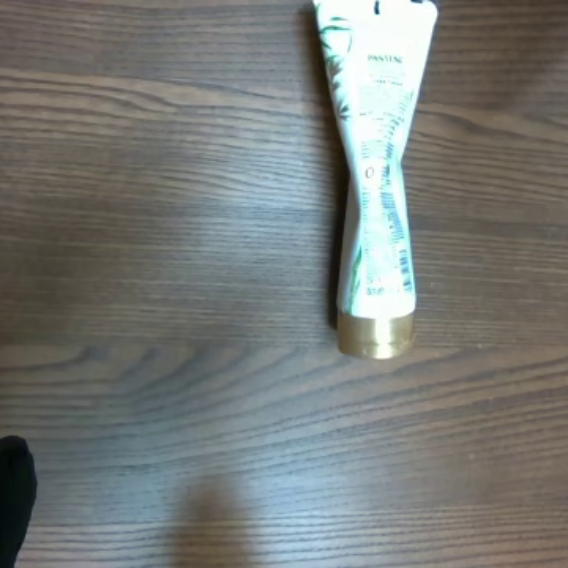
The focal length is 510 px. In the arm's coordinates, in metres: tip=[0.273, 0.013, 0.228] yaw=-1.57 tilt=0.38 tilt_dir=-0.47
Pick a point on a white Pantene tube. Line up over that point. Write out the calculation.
White Pantene tube: pixel (374, 32)
Going straight down, the gripper lands at: (226, 293)
Gap right in the picture ≈ 0.080 m
Gap up in the picture ≈ 0.151 m
Picture right, in the arm's axes = (cos(yaw), sin(yaw)) = (cos(-1.57), sin(-1.57)) = (0.001, -1.000)
Picture up, in the arm's axes = (-sin(yaw), cos(yaw)) = (1.000, 0.001)
Move = gap right × picture right + gap up × picture up = 0.080 × (0.001, -1.000) + 0.151 × (1.000, 0.001) = (0.151, -0.080) m
New position = tip + move = (0.273, 0.013) + (0.151, -0.080) = (0.424, -0.067) m
Length of the move = √(0.151² + (-0.080)²) = 0.171 m
Lined up already (within 0.02 m)? 0.171 ≥ 0.02, so no
